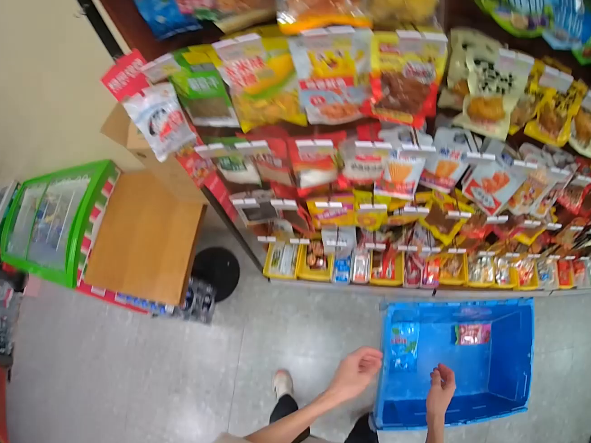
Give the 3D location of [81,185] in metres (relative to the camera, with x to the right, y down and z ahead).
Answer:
(-1.193, -0.225, 1.199)

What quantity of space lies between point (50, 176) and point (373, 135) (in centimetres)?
183.3

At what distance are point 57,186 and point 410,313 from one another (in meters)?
2.05

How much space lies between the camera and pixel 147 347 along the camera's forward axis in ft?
4.82

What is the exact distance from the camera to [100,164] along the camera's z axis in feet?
3.64

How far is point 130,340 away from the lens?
1.49m

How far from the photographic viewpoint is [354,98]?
541 millimetres

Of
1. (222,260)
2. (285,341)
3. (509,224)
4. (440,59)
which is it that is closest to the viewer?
(440,59)

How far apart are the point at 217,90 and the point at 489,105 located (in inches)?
23.43

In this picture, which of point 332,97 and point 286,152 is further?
point 286,152

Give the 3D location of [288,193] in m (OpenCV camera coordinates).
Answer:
(-0.022, -0.090, 0.882)

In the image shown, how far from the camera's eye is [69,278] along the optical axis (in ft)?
2.95

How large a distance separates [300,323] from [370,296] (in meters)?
0.42

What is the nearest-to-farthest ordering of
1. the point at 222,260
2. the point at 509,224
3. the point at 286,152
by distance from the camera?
the point at 286,152
the point at 509,224
the point at 222,260

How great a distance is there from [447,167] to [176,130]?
2.424 feet

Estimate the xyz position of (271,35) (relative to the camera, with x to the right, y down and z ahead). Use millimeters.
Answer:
(-45, -403, 496)

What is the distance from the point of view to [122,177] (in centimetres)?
120.5

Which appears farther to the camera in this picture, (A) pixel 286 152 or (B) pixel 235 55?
(A) pixel 286 152

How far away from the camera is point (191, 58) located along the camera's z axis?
48.7 centimetres

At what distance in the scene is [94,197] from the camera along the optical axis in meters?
1.04

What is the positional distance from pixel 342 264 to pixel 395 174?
2.260ft

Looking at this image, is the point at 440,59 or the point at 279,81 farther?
the point at 279,81

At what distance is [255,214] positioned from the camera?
108.7cm
